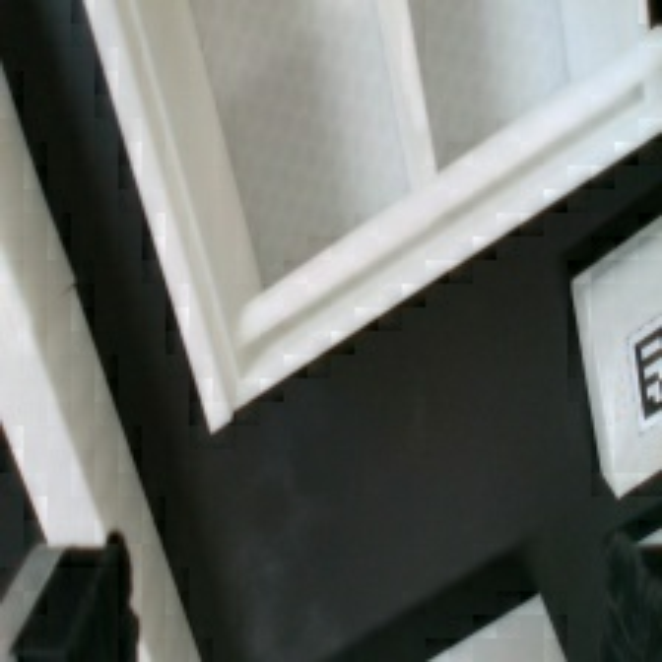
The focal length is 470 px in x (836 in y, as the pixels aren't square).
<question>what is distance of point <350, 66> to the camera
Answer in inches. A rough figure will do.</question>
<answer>About 7 in</answer>
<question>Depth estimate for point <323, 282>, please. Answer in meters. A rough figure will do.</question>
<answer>About 0.13 m</answer>
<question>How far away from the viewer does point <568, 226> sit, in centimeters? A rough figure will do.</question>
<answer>About 18 cm</answer>
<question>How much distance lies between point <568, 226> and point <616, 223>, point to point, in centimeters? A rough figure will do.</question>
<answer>About 2 cm</answer>
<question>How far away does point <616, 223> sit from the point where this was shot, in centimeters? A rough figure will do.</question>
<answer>About 18 cm</answer>
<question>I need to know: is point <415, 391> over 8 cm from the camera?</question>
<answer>Yes</answer>
